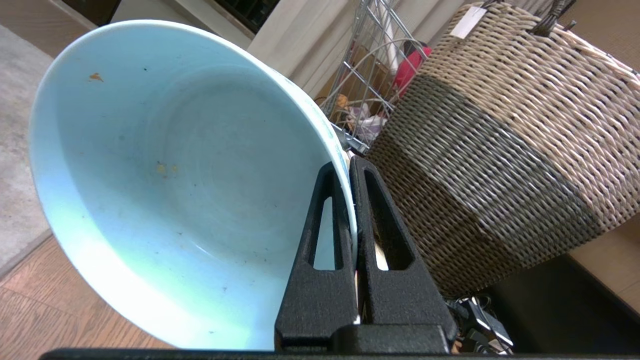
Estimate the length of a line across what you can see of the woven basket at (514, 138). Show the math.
Real size ≈ 36.0 cm
Opposite edges: (461, 40), (574, 247)
Size in pixels = √((574 − 461)² + (247 − 40)²) = 236 px
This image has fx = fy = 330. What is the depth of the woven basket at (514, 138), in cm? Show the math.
Distance = focal length × real size ÷ size in pixels = 330 × 36.0 ÷ 236 = 50.3 cm
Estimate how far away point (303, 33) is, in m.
1.381
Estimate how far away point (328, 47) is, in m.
1.405
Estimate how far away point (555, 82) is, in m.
0.440
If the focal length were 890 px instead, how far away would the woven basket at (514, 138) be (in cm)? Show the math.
Distance = focal length × real size ÷ size in pixels = 890 × 36.0 ÷ 236 = 135.8 cm
